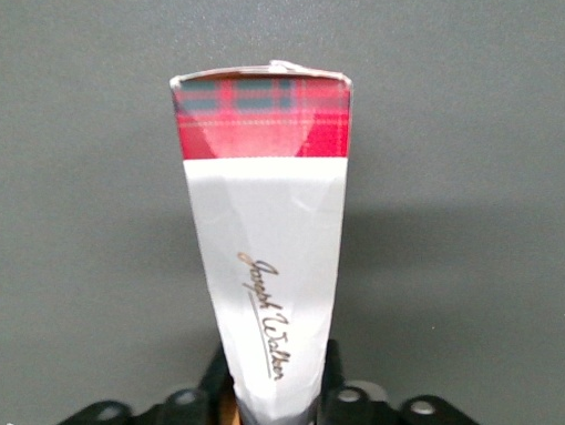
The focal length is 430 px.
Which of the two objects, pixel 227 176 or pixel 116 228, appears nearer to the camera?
pixel 227 176

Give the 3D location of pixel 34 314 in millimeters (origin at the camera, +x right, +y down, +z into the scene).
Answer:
(-129, 54, 230)

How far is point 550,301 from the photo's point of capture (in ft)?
0.71

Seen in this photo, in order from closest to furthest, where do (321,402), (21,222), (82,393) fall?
1. (321,402)
2. (21,222)
3. (82,393)

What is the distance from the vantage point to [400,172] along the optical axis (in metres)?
0.20

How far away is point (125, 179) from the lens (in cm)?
21.2

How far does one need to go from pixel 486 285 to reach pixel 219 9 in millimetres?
186

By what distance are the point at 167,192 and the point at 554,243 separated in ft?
0.64

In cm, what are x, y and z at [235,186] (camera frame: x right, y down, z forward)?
(-1.1, -0.6, 10.2)

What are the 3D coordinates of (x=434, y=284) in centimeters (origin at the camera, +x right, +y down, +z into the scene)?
(7.9, 3.7, 21.6)

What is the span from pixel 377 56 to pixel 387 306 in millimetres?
123

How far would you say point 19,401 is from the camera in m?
0.24

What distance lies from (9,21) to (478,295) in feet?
0.84

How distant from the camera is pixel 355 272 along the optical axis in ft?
0.71

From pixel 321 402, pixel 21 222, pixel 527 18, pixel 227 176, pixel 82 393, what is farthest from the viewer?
pixel 82 393

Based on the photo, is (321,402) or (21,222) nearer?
(321,402)

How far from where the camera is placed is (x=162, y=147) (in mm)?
208

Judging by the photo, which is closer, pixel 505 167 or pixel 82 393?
pixel 505 167

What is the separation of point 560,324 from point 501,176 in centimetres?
8.9

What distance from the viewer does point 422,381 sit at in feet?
0.75

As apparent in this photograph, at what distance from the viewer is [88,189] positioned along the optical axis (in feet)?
0.70

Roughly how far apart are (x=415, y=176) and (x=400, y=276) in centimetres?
5.2

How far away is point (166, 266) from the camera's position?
221mm
